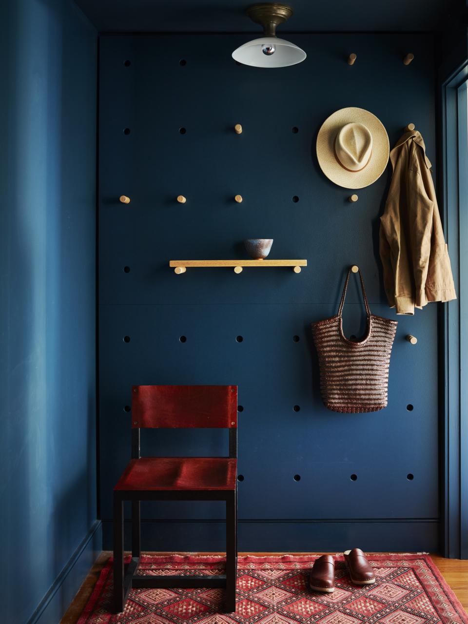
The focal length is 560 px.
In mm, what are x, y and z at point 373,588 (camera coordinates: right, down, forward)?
(548, 1090, 2207)

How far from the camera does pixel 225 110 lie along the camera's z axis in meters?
2.54

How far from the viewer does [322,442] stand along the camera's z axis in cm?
255

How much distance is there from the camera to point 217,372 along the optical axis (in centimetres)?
256

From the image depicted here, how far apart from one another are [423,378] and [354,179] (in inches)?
37.6

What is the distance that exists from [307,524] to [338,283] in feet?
3.60

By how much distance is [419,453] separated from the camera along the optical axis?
2.55 meters

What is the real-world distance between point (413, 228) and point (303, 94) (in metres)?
0.79

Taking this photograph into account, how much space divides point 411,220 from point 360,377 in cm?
71

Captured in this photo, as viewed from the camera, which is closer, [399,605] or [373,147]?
[399,605]

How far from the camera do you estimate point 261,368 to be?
2555 millimetres

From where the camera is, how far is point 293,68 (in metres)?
2.53

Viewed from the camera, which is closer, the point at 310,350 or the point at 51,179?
the point at 51,179

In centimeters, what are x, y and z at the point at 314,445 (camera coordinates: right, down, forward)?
(36, 61, 255)

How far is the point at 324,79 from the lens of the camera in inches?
99.7

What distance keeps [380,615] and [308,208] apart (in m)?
1.66

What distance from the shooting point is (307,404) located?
2551mm

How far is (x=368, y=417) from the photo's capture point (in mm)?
2545

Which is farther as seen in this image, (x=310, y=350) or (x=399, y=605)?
(x=310, y=350)

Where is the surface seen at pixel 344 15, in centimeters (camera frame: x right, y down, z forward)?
(47, -125, 236)

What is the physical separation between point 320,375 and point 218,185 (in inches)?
38.4
